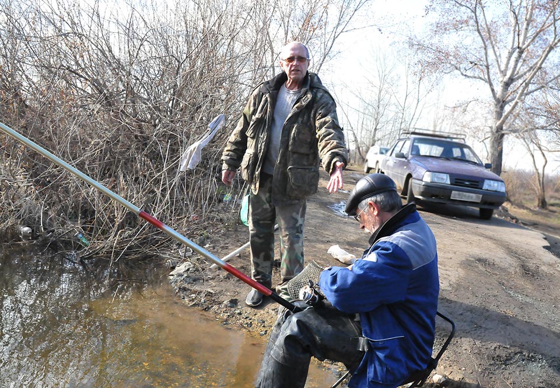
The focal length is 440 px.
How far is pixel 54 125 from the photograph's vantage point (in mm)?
5098

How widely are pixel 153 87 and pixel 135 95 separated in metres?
0.27

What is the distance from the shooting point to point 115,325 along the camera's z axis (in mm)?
3400

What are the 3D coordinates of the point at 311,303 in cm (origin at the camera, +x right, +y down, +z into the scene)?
(15, 52, 207)

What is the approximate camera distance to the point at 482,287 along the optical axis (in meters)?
4.34

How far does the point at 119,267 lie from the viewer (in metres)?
4.61

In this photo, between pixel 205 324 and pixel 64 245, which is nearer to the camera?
pixel 205 324

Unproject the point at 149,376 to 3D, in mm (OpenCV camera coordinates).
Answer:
(-814, 1133, 2725)

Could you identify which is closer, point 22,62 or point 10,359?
point 10,359

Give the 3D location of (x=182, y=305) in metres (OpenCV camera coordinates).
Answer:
(-0.84, 0.96, 3.77)

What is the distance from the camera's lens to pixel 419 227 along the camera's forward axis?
1923mm

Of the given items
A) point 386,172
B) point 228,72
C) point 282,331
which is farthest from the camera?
point 386,172

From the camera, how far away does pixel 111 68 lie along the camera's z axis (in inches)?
211

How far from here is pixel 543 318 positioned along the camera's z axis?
3.78 metres

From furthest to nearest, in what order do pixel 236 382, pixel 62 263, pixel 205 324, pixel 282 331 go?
pixel 62 263 → pixel 205 324 → pixel 236 382 → pixel 282 331

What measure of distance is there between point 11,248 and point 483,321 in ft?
16.1

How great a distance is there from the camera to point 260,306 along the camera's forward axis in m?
3.68

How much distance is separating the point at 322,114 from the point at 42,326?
264 centimetres

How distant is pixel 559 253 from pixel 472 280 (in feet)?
12.4

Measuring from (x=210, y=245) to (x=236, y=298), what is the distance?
124 centimetres

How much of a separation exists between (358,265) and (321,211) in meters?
5.08

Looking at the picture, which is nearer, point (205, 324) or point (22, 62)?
point (205, 324)

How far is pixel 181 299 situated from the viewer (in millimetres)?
3891
